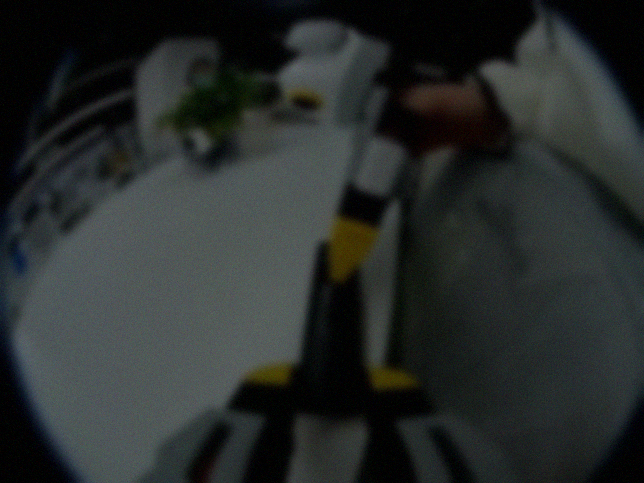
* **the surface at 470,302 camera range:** 12.3 cm
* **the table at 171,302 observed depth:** 16.2 cm
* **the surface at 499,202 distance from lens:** 12.0 cm
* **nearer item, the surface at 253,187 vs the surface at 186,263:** the surface at 186,263
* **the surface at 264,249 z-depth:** 22.0 cm
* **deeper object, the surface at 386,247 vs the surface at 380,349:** the surface at 386,247
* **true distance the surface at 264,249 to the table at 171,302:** 11.6 cm
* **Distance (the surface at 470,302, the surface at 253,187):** 36.7 cm
